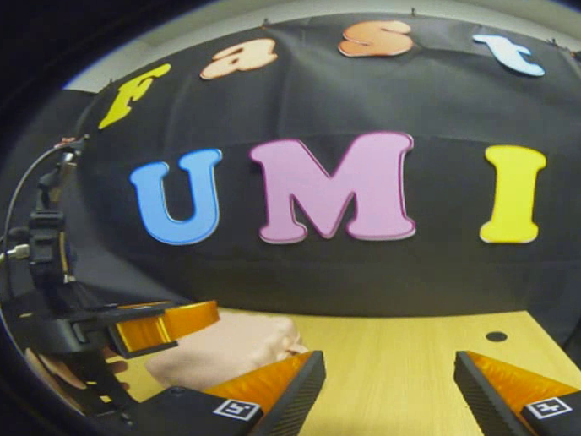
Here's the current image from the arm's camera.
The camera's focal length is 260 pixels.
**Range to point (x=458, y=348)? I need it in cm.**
41.0 cm.

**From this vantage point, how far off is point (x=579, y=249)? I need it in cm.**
33.5 cm.

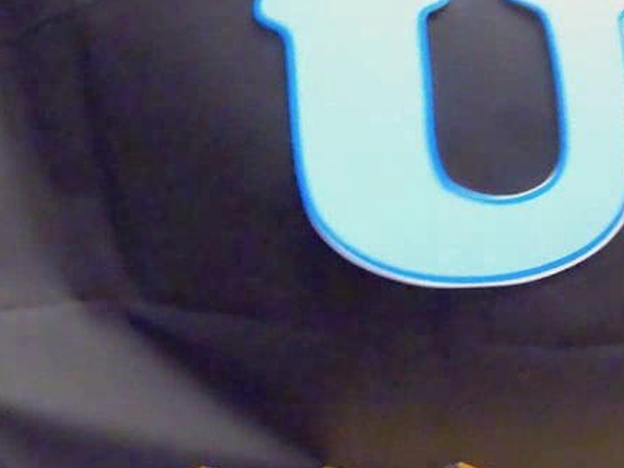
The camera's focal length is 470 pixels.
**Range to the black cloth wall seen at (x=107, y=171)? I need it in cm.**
40.9 cm.

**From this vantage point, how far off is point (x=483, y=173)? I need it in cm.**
31.9 cm.

